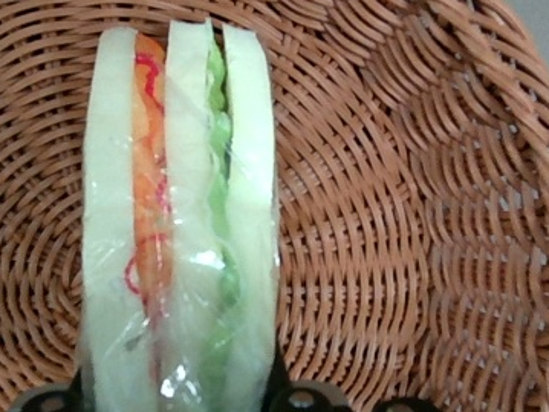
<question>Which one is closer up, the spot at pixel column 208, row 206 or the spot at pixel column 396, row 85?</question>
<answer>the spot at pixel column 208, row 206</answer>
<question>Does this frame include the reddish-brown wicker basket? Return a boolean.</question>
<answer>true</answer>
